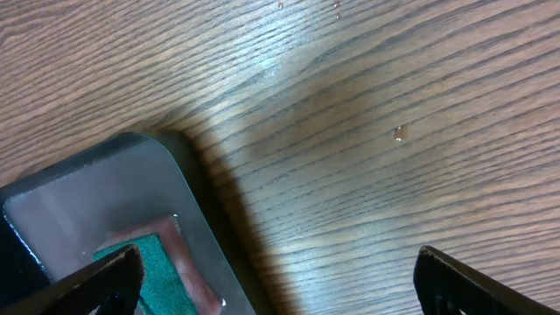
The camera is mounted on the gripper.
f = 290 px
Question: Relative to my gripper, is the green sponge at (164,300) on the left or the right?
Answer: Left

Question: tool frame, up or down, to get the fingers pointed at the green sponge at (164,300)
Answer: Down

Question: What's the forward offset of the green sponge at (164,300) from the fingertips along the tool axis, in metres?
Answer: Around 0.071 metres

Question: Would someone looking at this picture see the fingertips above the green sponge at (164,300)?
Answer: Yes

